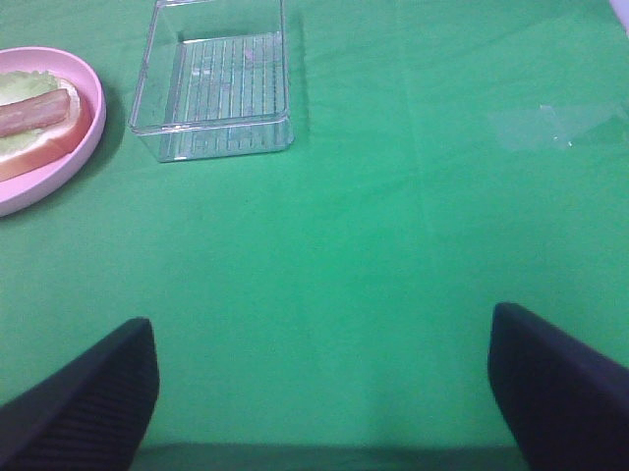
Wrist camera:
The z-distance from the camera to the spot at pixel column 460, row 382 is 317 mm.
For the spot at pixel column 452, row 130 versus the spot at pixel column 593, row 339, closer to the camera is the spot at pixel column 593, row 339.
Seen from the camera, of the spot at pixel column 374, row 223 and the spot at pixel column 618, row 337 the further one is the spot at pixel column 374, row 223.
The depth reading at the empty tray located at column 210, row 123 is 404 mm.
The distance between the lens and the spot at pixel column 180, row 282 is 374 mm.
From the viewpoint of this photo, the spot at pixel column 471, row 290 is 351 mm away.
